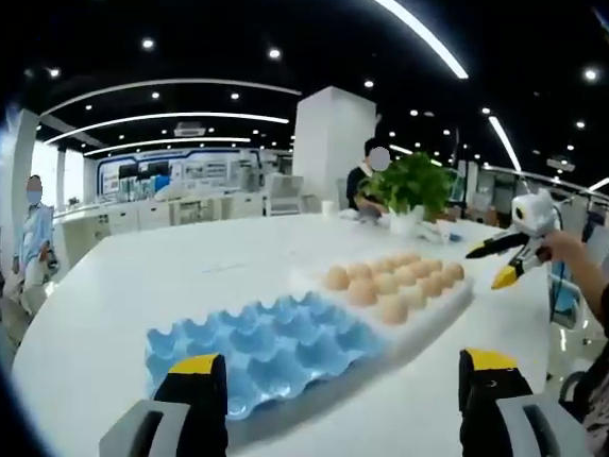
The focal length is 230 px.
Q1. Which side of the photo is the potted plant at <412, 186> not on, right or left?
A1. left

Q2. If the gripper traveled in a straight line from the camera to each object, which trip would be longer, the potted plant or the brown egg at <361, 292>?
A2. the potted plant

Q3. Starting from the centre of the picture, which direction leads toward the potted plant, right or left?
A3. right

Q4. If you read the image row by row starting at the top edge, which of the potted plant or the brown egg at <361, 292> comes up first?
A4. the potted plant

